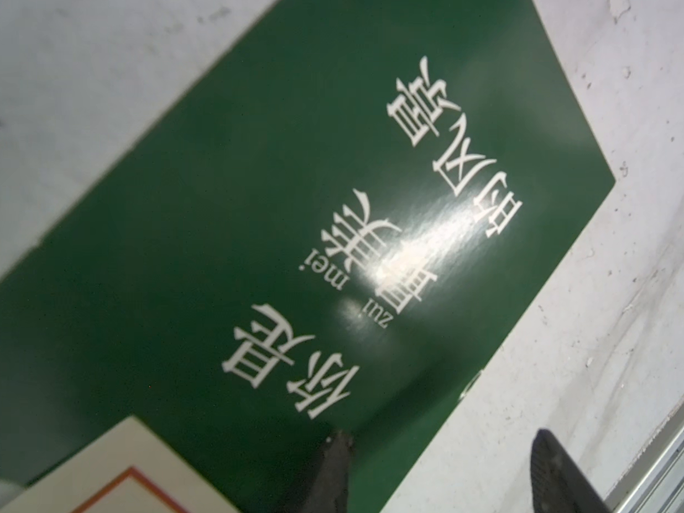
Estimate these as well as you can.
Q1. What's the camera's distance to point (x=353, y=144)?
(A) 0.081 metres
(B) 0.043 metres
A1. (A)

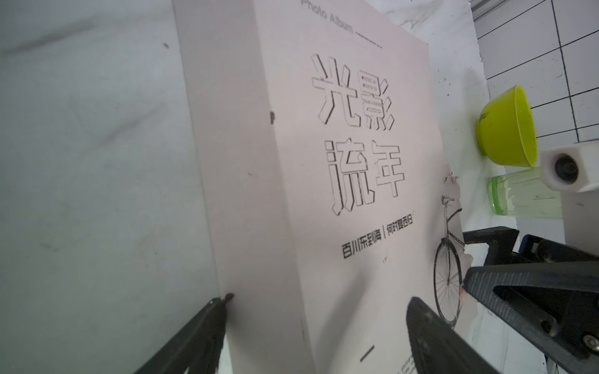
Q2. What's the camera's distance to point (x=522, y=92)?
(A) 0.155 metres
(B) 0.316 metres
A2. (B)

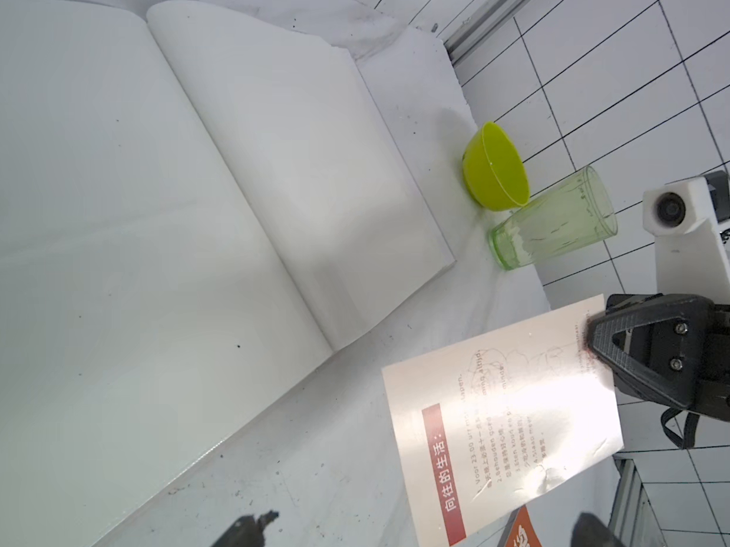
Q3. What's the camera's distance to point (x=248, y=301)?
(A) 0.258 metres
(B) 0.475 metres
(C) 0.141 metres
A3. (A)

